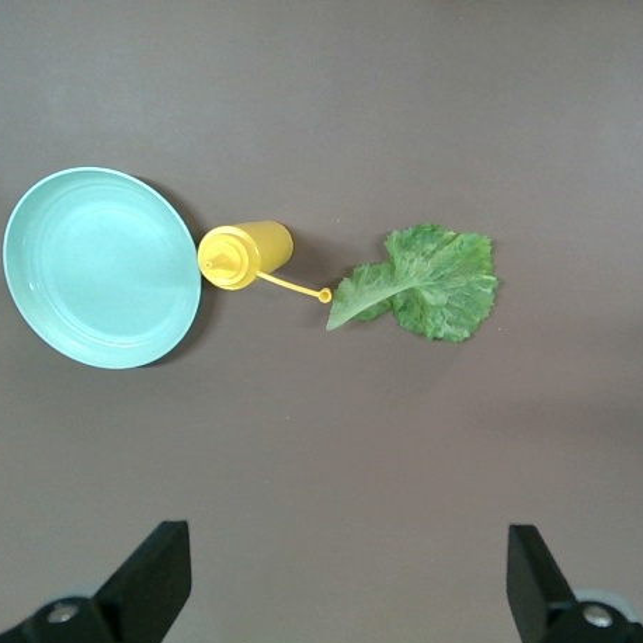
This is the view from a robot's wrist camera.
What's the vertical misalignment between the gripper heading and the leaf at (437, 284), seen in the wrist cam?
0.070 m up
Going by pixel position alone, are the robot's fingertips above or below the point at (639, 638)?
above
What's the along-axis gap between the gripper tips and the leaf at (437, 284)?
0.375 m
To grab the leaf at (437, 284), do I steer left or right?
right
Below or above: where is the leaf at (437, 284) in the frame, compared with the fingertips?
above
